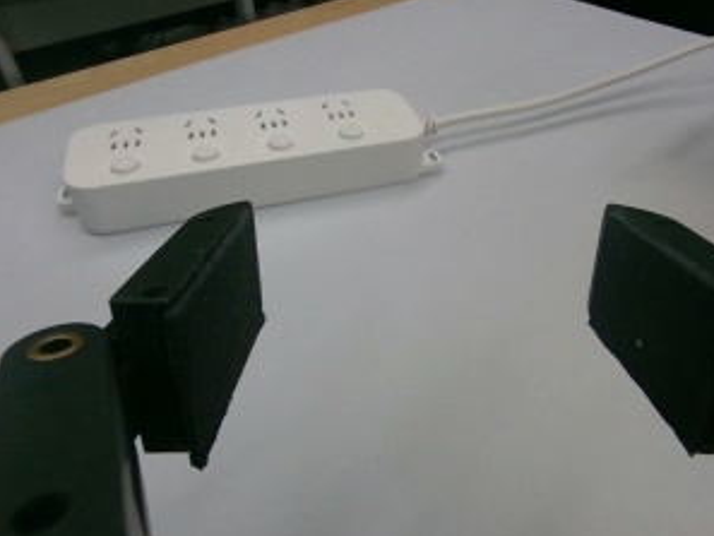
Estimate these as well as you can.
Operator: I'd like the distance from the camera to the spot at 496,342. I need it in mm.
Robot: Somewhere near 235mm.
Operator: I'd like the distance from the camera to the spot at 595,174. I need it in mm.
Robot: Somewhere near 333mm.
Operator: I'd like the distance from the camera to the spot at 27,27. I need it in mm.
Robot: Somewhere near 1494mm.
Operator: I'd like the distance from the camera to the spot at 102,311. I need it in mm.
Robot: Somewhere near 254mm.
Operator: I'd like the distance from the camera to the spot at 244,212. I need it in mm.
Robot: Somewhere near 104mm.
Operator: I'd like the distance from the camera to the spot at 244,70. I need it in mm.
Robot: Somewhere near 452mm.
